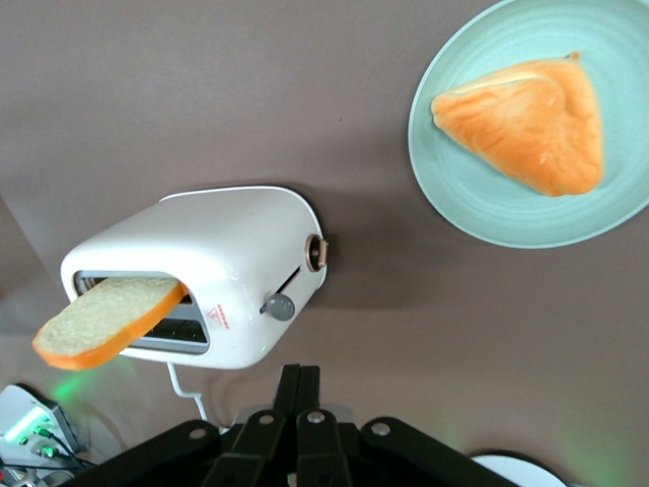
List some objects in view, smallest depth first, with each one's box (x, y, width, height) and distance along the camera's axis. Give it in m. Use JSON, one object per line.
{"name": "turquoise plate", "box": [409, 0, 240, 249], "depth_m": 0.278}
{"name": "bread slice", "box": [431, 52, 173, 145], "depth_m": 0.285}
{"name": "bread slice", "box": [32, 277, 155, 93], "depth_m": 0.312}
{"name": "white toaster", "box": [61, 186, 266, 182], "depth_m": 0.317}

